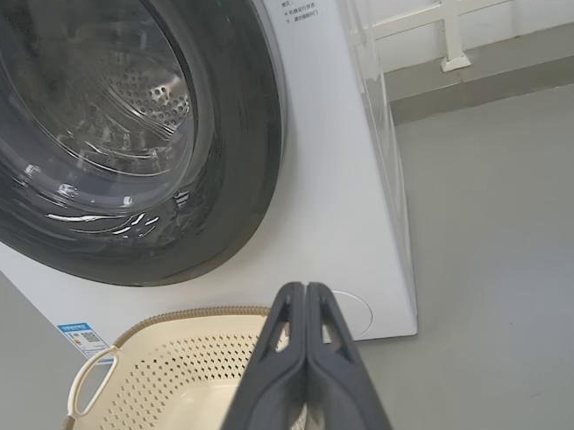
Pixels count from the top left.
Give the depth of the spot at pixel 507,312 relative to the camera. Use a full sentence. The spot at pixel 507,312 appears at a camera distance of 58.9 cm.
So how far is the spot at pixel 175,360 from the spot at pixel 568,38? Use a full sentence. In the real scene, the spot at pixel 175,360 and the spot at pixel 568,38 are separated by 122.1 cm, point to point.
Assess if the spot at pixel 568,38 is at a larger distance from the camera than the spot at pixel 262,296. yep
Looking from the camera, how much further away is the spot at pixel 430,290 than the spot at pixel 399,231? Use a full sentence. Subtracting the depth of the spot at pixel 399,231 from that of the spot at pixel 430,290 gives 13.3 cm.
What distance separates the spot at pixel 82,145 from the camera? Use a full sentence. The photo places the spot at pixel 82,145 at a depth of 53.8 cm.
